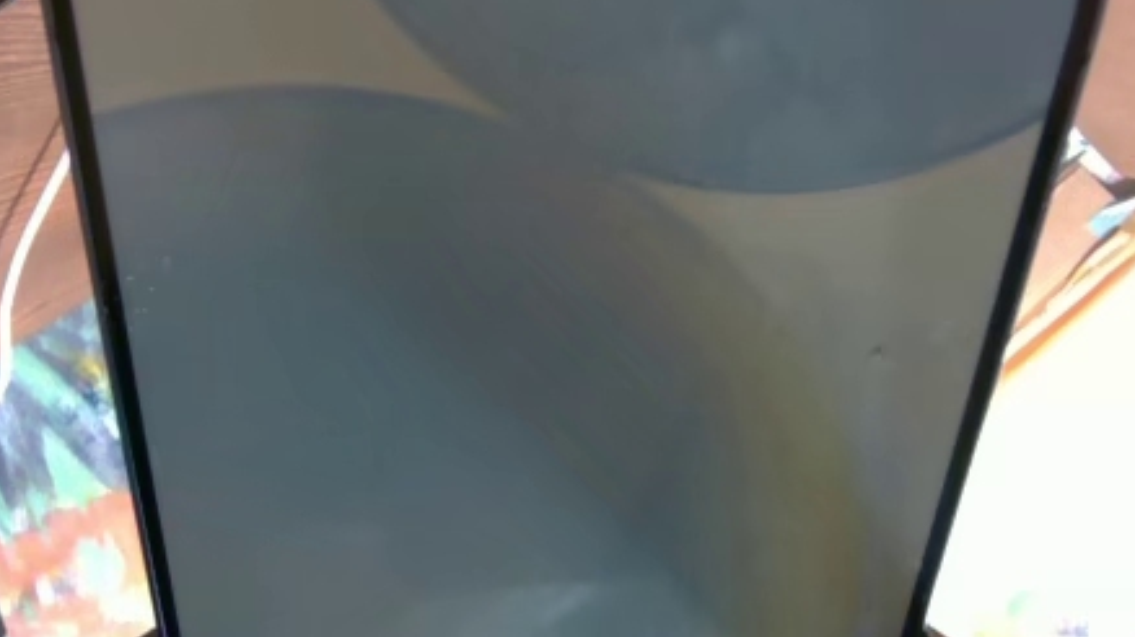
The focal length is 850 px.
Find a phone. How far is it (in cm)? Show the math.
Pixel: (563, 179)
Edges: (112, 372), (993, 372)
Apparent size = 993 - 112 = 881 px
Actual size ≈ 7.5 cm
Depth = focal length · actual size / apparent size = 850 · 7.5 / 881 = 7.2 cm
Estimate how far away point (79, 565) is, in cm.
121.8
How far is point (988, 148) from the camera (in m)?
0.06
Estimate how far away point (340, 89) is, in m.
0.06
